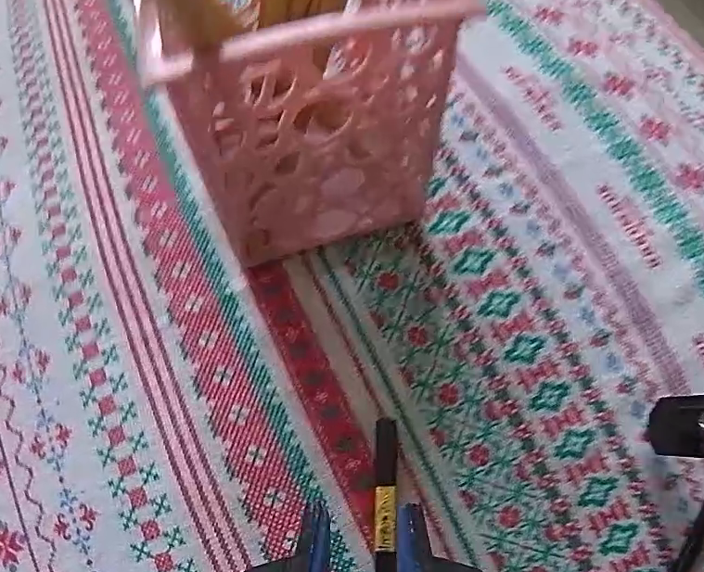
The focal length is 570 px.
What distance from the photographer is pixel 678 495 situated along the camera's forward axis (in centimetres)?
16.9

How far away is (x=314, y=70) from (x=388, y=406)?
0.109 m

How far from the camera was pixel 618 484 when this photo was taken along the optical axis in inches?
6.74

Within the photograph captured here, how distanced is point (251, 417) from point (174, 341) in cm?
4.0

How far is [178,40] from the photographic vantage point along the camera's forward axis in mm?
111

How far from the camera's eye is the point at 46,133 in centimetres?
23.9

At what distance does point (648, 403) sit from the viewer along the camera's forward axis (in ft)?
0.602

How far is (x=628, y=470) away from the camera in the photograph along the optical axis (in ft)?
0.569

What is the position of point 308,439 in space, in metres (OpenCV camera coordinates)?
(-0.014, 0.049, 0.180)

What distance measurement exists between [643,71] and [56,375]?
304 mm

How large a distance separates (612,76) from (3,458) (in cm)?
31.6

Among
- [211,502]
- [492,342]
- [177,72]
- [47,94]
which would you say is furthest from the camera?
[47,94]

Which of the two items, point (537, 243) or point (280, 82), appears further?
point (537, 243)

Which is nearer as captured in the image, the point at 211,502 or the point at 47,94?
the point at 211,502

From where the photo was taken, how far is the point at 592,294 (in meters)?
0.201

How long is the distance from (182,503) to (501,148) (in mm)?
183

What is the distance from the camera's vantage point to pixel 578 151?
23.0cm

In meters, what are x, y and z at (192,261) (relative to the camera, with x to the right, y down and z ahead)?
(-0.059, -0.010, 0.208)

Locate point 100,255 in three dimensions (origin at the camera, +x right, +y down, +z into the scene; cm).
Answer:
(-9.8, -1.5, 20.9)

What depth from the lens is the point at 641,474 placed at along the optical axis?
0.567 ft

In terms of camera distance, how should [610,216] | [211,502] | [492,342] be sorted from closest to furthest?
[211,502] → [492,342] → [610,216]
